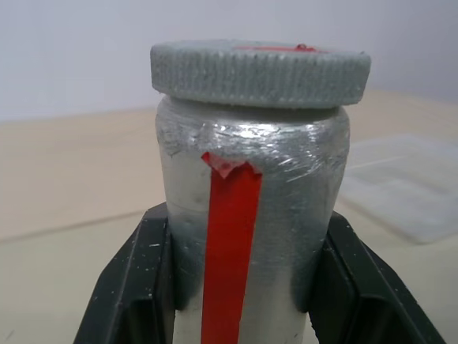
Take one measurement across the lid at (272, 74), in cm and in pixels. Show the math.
Real size ≈ 4.2 cm
Endpoints: (151, 69), (366, 79)
Size in the image = √((366 − 151)² + (79 − 69)²) = 215 px
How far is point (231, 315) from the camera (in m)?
0.071
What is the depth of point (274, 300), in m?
0.071
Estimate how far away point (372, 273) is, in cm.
6.4
